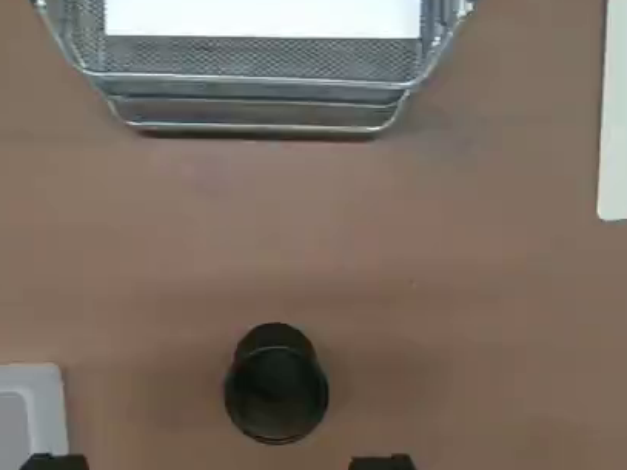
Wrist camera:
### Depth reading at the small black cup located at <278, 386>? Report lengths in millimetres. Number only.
493

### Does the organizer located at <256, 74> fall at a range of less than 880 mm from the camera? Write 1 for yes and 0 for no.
1

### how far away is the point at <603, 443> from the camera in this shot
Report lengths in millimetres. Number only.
625

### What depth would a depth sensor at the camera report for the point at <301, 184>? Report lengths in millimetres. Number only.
577

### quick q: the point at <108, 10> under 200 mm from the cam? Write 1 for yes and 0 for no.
0

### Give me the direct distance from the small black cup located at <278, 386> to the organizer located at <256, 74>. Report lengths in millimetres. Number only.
249

